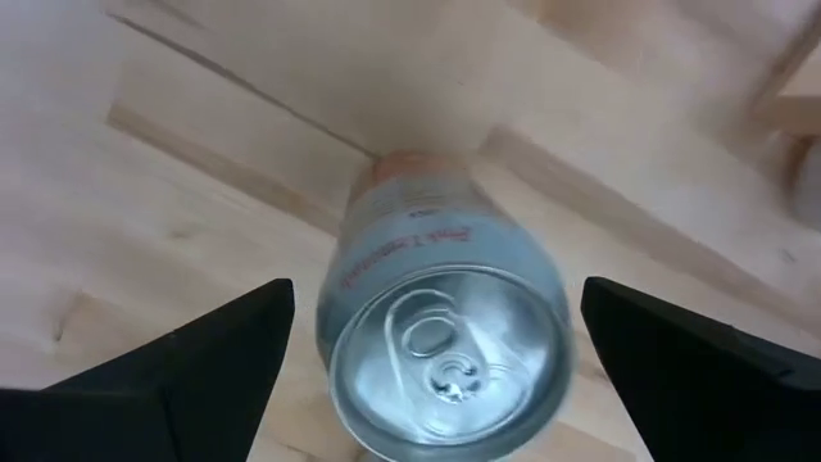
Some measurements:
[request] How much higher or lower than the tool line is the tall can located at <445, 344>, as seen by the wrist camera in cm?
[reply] 0.2 down
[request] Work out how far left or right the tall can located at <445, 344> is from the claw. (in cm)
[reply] 0.2 left
